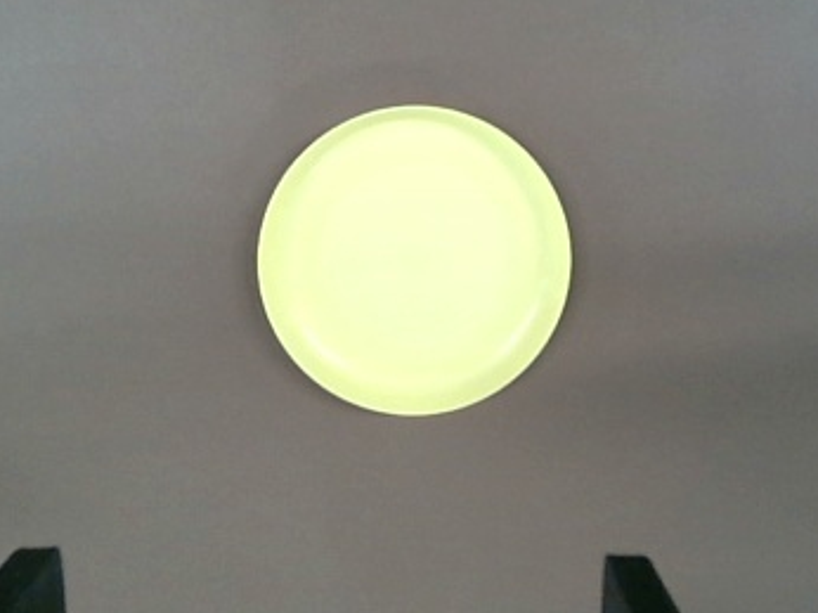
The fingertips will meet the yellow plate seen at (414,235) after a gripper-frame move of 2 centimeters to the right, 2 centimeters up and 39 centimeters forward.
